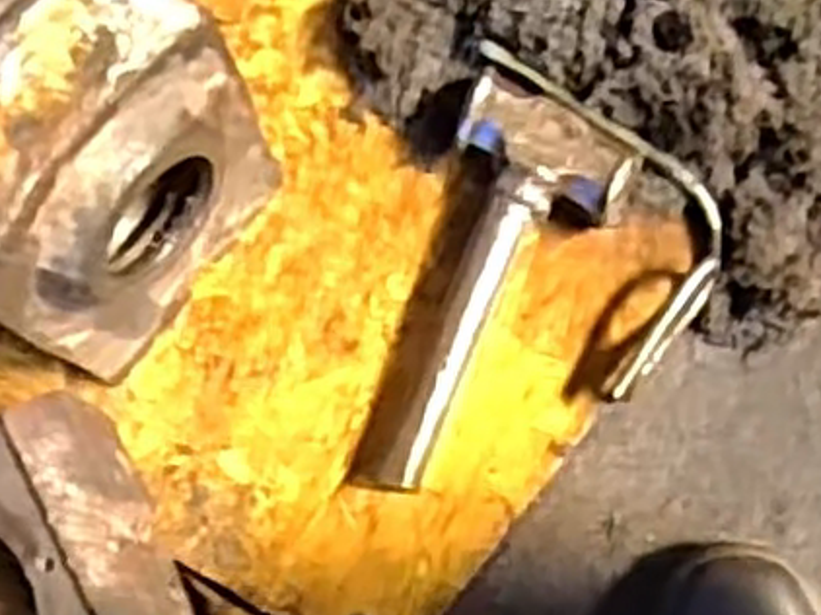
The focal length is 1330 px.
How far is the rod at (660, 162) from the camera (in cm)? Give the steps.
Edges: (490, 41), (620, 400)
Real size across the view: about 20.4 cm
Apparent size = sqrt((620 - 490)^2 + (400 - 41)^2) = 382 px
Distance from the camera = focal length * real size / apparent size = 1330 * 20.4 / 382 = 71.0 cm
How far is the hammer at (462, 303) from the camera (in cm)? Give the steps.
Edges: (554, 100), (403, 491)
Real size across the view: about 22.9 cm
Apparent size = sqrt((554 - 403)^2 + (491 - 100)^2) = 419 px
Distance from the camera = focal length * real size / apparent size = 1330 * 22.9 / 419 = 72.7 cm
